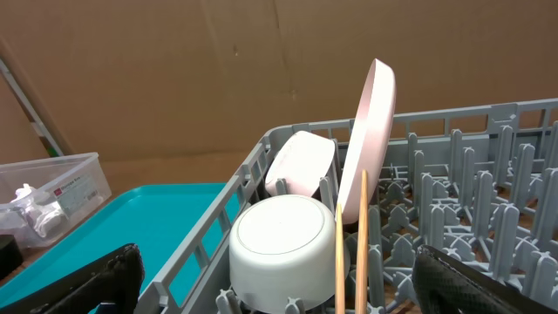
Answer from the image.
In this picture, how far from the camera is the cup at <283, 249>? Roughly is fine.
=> around 23cm
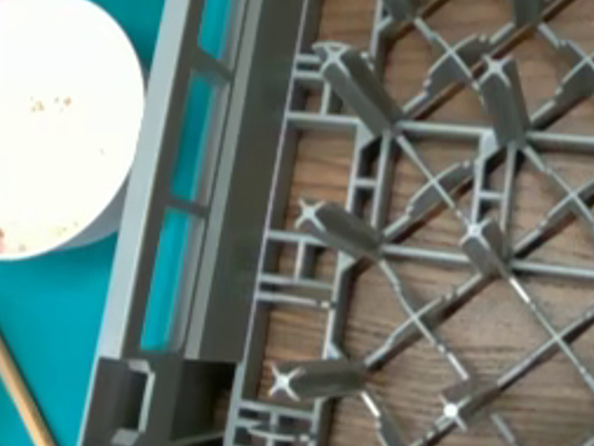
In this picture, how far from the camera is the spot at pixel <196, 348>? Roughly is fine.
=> around 29cm
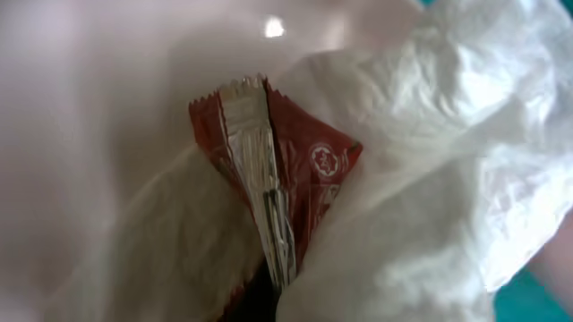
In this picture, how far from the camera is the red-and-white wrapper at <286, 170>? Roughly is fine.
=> around 8cm
